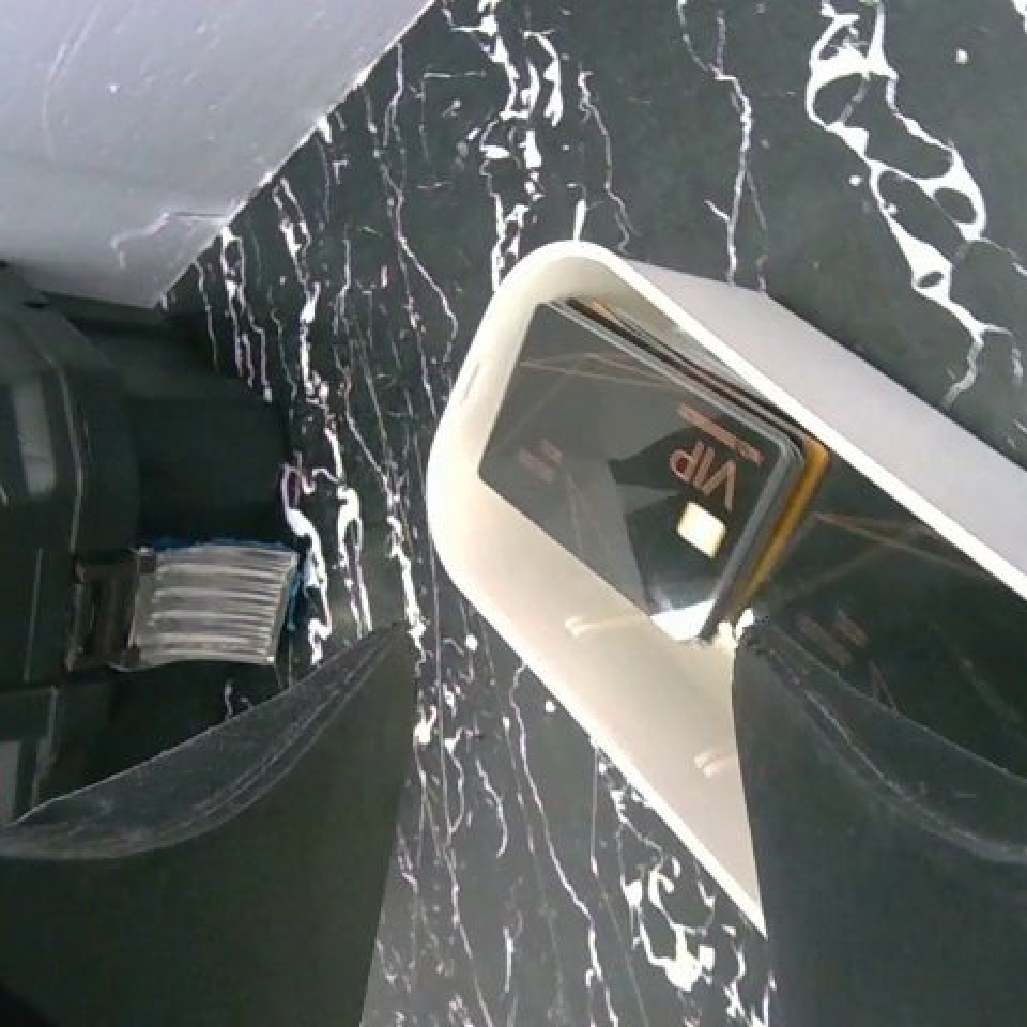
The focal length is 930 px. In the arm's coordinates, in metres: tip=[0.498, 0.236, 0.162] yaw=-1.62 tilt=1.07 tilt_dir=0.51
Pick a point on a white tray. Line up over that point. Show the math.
White tray: at (640, 690)
Spot straight below the gripper: (825, 597)
Error right in the picture ≈ -0.058 m
Error up in the picture ≈ -0.030 m
Picture right, in the arm's axes = (cos(yaw), sin(yaw)) = (cos(-1.62), sin(-1.62)) = (-0.049, -0.999)
Picture up, in the arm's axes = (-sin(yaw), cos(yaw)) = (0.999, -0.049)
Move = error right × picture right + error up × picture up = -0.058 × (-0.049, -0.999) + (-0.030) × (0.999, -0.049) = (-0.027, 0.059) m
New position = tip + move = (0.498, 0.236) + (-0.027, 0.059) = (0.471, 0.295) m
Length of the move = √((-0.027)² + 0.059²) = 0.065 m
Already lined up (within 0.02 m)? 0.065 ≥ 0.02, so no
